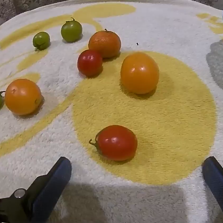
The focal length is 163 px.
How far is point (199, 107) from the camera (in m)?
0.14
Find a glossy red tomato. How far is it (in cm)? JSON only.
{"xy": [117, 142], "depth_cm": 10.0}
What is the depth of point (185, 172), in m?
0.11
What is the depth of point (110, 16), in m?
0.28
